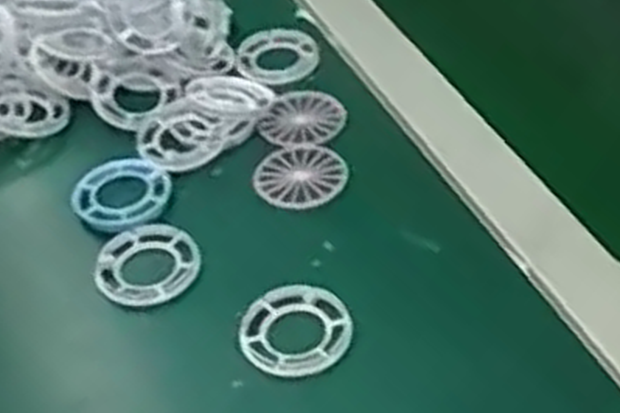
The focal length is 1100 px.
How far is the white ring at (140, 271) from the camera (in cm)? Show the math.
Endpoints: (94, 266), (202, 266)
Actual size ≈ 5.5 cm
Size in pixels = 202 − 94 = 108 px
Distance from the camera = focal length × actual size / size in pixels = 1100 × 5.5 / 108 = 56.0 cm
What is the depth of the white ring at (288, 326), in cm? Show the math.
Endpoints: (237, 330), (354, 330)
Actual size ≈ 5.6 cm
Size in pixels = 354 − 237 = 117 px
Distance from the camera = focal length × actual size / size in pixels = 1100 × 5.6 / 117 = 52.6 cm
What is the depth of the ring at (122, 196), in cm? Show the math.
Endpoints: (70, 196), (172, 196)
Actual size ≈ 5.5 cm
Size in pixels = 172 − 70 = 102 px
Distance from the camera = focal length × actual size / size in pixels = 1100 × 5.5 / 102 = 59.3 cm
